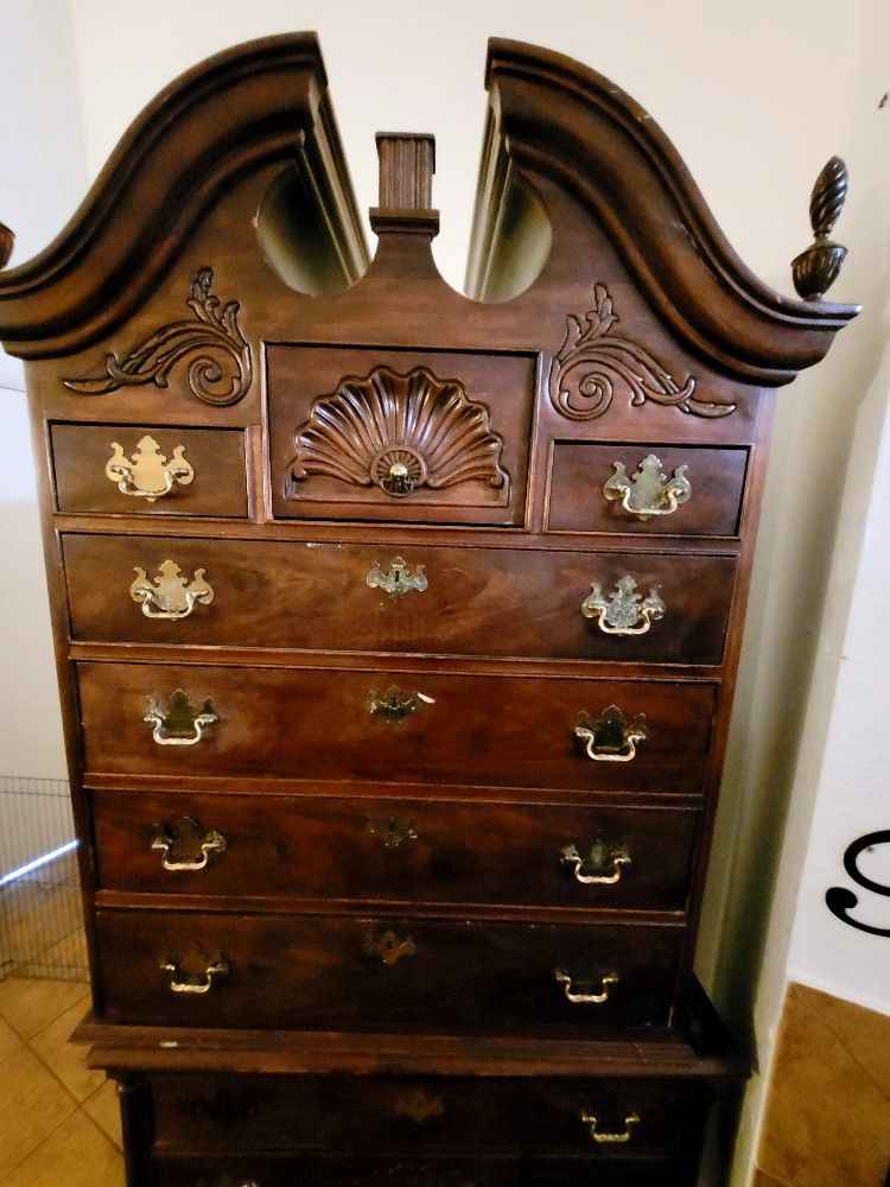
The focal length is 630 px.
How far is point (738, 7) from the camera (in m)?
1.089
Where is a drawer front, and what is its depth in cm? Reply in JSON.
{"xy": [409, 616], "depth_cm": 80.5}
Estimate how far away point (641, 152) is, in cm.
68.1
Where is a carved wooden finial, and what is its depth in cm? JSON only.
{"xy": [822, 222], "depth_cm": 69.5}
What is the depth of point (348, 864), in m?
0.874
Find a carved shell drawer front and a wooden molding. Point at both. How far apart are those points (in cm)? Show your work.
Carved shell drawer front: at (400, 433), depth ~ 77.3 cm
Wooden molding: at (639, 214), depth ~ 70.4 cm
Difference in the image plane ~ 35.4 cm
Depth difference = 77.3 - 70.4 = 6.9 cm
Total distance = sqrt(difference in the image plane**2 + depth difference**2) = sqrt(35.4**2 + 6.9**2) = 36.1 cm
